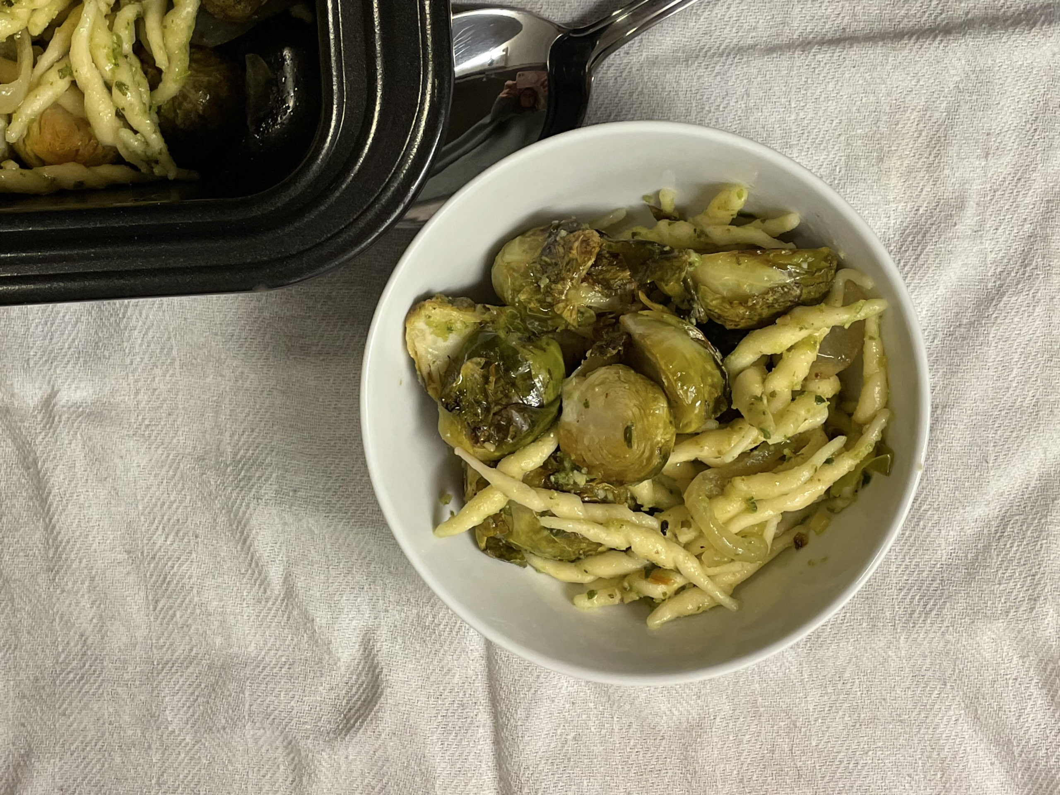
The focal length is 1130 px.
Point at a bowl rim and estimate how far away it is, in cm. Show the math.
Location: (919, 396)
Endpoints: (572, 133), (741, 668)
Size in the image = sqrt((741 - 572)**2 + (668 - 133)**2) = 561 px
True size ~ 13.9 cm
Distance from the camera = focal length * true size / size in the image = 1130 * 13.9 / 561 = 28.0 cm
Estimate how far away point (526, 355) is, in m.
0.287
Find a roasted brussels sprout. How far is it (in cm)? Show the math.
Location: (568, 273)
Endpoints: (494, 280), (661, 250)
Size in the image = sqrt((661 - 494)**2 + (280 - 250)**2) = 170 px
True size ~ 4.4 cm
Distance from the camera = focal length * true size / size in the image = 1130 * 4.4 / 170 = 29.2 cm
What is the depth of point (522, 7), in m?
0.327
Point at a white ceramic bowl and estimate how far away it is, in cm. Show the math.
Location: (432, 466)
Endpoints: (568, 135), (678, 678)
Size in the image = sqrt((678 - 568)**2 + (678 - 135)**2) = 554 px
True size ~ 14.3 cm
Distance from the camera = focal length * true size / size in the image = 1130 * 14.3 / 554 = 29.2 cm
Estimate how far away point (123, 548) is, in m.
0.354
